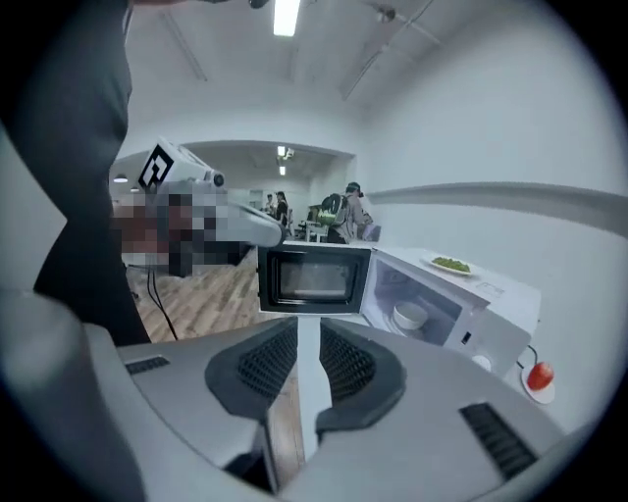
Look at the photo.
| distance camera to the point at (336, 257) | 0.45 m |
| white bowl position in the image | (410, 315) |
